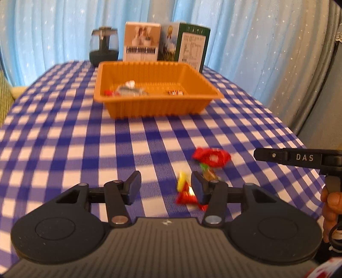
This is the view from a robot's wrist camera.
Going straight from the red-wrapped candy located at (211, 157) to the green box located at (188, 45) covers 430 mm.
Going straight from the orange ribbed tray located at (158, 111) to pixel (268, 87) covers 1036 mm.
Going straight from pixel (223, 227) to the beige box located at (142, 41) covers 614 mm.
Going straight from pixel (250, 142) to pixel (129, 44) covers 519 mm.
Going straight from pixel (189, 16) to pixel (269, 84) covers 731 mm.
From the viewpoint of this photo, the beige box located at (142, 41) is 519 mm away.
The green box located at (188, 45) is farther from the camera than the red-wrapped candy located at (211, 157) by 249 mm.
